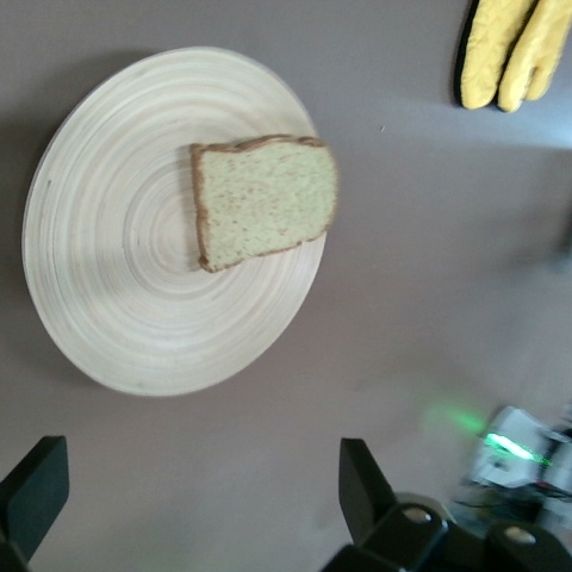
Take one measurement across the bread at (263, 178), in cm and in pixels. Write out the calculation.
True size ~ 11.0 cm
Edges: (259, 138), (272, 253)
Size in pixels = sqrt((272 - 259)**2 + (253 - 138)**2) = 116 px
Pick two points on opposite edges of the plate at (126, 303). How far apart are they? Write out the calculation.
True size ~ 29.3 cm
Edges: (156, 55), (187, 393)
Size in pixels = sqrt((187 - 156)**2 + (393 - 55)**2) = 339 px
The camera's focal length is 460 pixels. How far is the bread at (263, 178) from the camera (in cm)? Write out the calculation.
Distance = focal length * true size / size in pixels = 460 * 11.0 / 116 = 43.6 cm
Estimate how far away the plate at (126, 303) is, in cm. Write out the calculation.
Distance = focal length * true size / size in pixels = 460 * 29.3 / 339 = 39.8 cm
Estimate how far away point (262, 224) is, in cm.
43.8
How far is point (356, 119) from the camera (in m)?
0.52
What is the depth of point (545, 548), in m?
0.09
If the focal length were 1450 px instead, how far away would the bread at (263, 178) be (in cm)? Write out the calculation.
Distance = focal length * true size / size in pixels = 1450 * 11.0 / 116 = 137.5 cm
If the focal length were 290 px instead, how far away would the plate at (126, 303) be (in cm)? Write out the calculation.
Distance = focal length * true size / size in pixels = 290 * 29.3 / 339 = 25.1 cm
